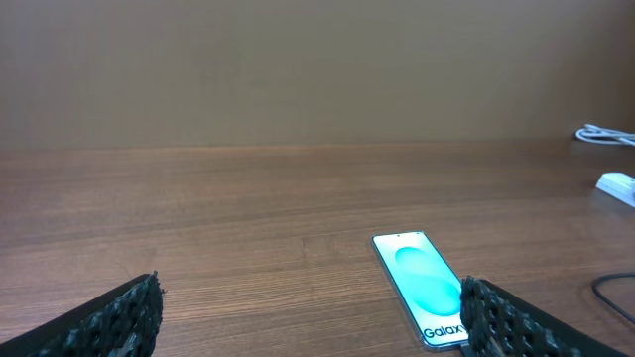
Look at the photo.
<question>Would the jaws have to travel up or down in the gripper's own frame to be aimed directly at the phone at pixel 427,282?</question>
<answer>Down.</answer>
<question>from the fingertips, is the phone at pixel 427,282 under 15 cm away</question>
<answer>No.</answer>
